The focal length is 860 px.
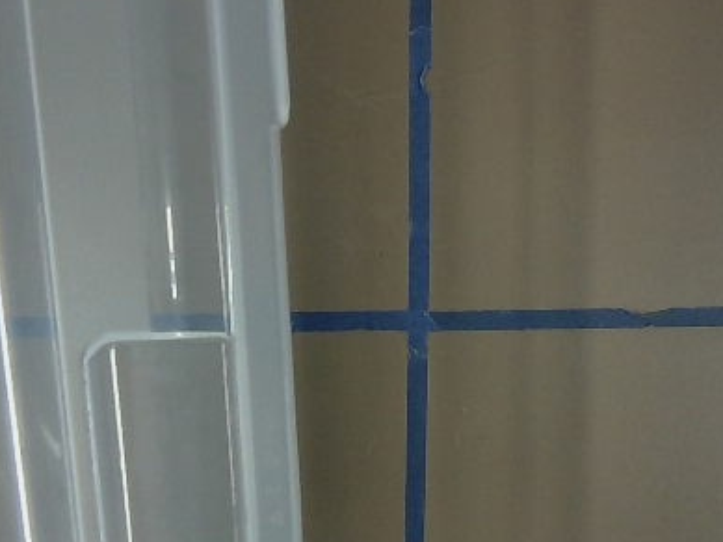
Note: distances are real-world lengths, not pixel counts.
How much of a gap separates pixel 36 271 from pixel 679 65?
314 millimetres

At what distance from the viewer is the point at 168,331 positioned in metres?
0.412

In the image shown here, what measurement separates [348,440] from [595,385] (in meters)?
0.127

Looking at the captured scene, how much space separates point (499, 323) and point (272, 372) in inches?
4.45

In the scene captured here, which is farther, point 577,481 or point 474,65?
point 577,481

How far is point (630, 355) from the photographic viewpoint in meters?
0.428

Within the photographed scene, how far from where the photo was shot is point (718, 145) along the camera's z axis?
0.412 m

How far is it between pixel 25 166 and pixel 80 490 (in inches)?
6.25

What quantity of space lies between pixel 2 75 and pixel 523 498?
0.319 m

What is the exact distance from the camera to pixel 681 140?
410 millimetres

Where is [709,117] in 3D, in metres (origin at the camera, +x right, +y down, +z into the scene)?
(0.165, -0.073, 0.409)

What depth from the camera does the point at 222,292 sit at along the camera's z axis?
0.411 meters

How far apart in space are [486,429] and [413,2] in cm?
20.8

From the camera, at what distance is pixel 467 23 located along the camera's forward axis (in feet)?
1.298

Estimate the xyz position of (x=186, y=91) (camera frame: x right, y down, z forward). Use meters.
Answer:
(-0.079, -0.081, 0.394)

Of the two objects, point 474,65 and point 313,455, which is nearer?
point 474,65

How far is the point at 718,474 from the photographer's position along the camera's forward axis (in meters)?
0.442

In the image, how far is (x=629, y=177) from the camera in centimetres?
41.2

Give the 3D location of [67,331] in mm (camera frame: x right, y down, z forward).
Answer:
(-138, 29, 409)

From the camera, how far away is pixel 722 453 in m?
0.440
